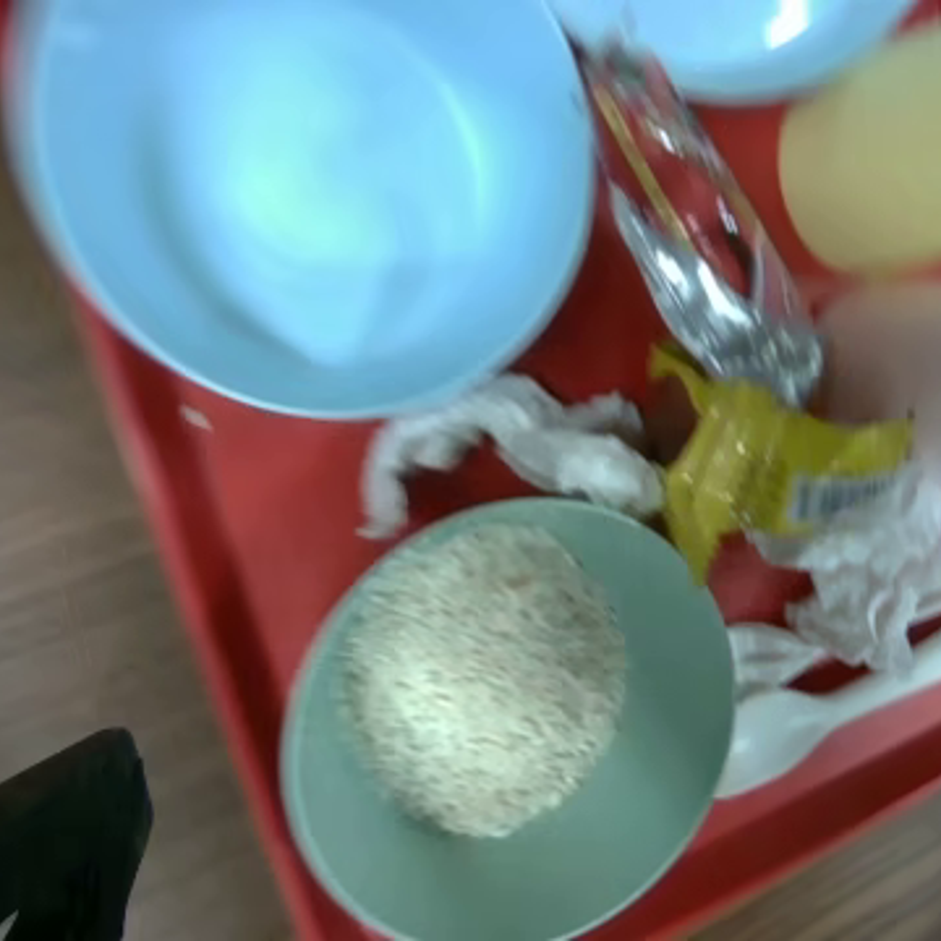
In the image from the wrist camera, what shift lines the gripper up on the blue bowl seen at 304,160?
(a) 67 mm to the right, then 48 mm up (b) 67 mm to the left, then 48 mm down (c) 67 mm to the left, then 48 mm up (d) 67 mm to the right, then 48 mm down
c
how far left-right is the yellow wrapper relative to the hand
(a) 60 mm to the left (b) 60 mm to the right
b
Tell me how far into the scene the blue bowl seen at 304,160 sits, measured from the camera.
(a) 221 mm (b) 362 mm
a
